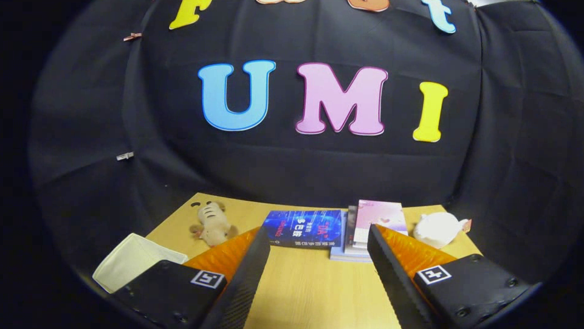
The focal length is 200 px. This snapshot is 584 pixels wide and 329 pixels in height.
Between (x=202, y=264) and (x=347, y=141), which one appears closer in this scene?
(x=202, y=264)

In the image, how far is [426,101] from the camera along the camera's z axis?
658 mm

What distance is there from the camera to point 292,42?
2.154 ft

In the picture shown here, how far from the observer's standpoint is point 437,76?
603 mm

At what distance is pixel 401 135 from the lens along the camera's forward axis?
732mm

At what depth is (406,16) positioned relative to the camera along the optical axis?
0.515 m

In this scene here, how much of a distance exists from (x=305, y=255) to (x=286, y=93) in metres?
0.664

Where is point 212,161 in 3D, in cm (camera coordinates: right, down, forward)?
(-38.9, -1.1, 91.9)

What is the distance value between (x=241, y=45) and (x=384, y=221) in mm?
948

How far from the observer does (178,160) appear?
976mm

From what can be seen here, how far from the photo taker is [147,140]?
904 mm

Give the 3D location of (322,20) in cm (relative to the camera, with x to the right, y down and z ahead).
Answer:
(9.8, -66.5, 59.8)

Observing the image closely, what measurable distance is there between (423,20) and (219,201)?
1353 millimetres

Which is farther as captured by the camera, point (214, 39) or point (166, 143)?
point (166, 143)

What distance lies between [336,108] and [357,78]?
0.163 m

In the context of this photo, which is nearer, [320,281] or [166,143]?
[320,281]

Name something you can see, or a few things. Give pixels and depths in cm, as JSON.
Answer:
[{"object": "white plush toy", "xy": [439, 228], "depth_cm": 45.6}, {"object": "wooden table", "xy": [314, 295], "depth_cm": 39.5}, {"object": "beige plush toy", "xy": [212, 224], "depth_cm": 61.1}, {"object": "blue book", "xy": [305, 228], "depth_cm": 60.9}]

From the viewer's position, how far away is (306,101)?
74.0cm
